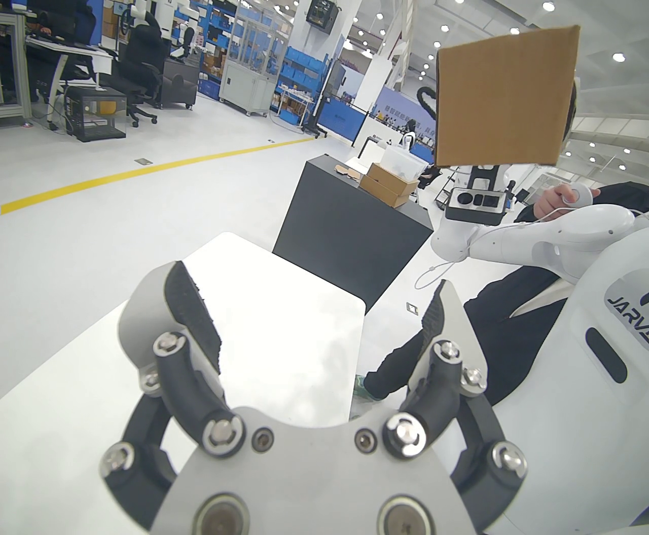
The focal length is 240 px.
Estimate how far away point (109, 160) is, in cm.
205.3
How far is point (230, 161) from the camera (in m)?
3.020
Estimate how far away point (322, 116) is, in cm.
616.1
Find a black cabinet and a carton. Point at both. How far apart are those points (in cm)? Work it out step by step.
Black cabinet: pixel (350, 223), depth ~ 127.5 cm
Carton: pixel (508, 97), depth ~ 14.3 cm
Gap in the image plane ~ 15.0 cm
Depth gap = 127.5 - 14.3 = 113.2 cm
Straight-line distance = sqrt(gap in the image plane**2 + depth gap**2) = sqrt(15.0**2 + 113.2**2) = 114.2 cm
